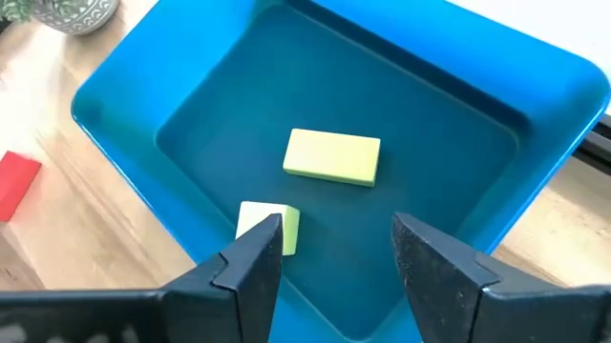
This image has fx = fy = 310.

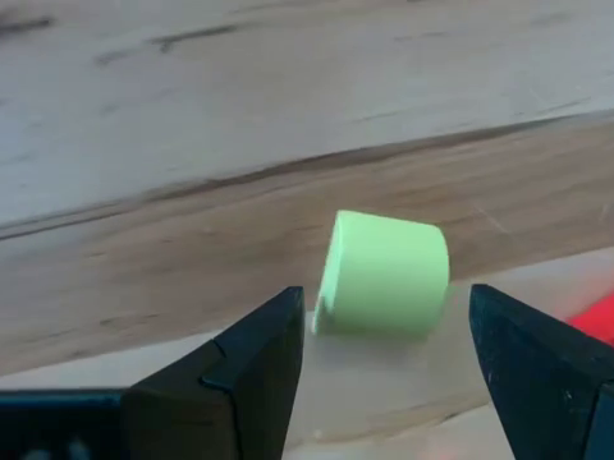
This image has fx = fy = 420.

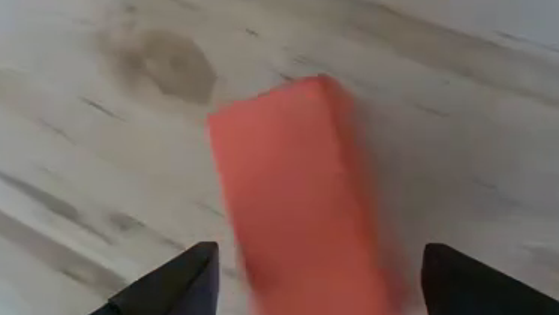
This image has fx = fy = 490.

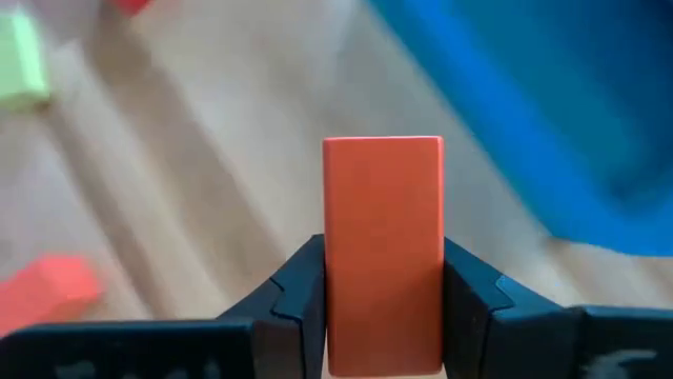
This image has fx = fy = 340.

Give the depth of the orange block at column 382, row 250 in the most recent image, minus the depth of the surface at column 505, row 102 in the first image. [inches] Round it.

-4 inches

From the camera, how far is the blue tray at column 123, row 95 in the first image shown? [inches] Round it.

approximately 9 inches

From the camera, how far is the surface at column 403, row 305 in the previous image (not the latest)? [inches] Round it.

approximately 5 inches

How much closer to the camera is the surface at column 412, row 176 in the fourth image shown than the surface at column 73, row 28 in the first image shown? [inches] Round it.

9 inches

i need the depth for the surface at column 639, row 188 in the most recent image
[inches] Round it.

approximately 9 inches

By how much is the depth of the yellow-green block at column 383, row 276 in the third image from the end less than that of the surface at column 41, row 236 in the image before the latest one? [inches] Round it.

2 inches

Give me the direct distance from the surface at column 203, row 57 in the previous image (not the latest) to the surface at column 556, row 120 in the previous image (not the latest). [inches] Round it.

approximately 4 inches

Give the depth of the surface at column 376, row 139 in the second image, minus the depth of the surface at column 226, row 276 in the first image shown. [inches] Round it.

2 inches

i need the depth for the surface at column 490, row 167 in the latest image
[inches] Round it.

approximately 9 inches

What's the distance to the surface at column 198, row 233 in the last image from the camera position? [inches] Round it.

approximately 8 inches

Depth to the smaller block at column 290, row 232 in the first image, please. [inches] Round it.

approximately 8 inches

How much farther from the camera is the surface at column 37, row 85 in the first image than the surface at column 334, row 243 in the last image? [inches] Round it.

10 inches

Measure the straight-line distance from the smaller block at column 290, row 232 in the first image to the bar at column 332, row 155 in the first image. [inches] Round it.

approximately 2 inches

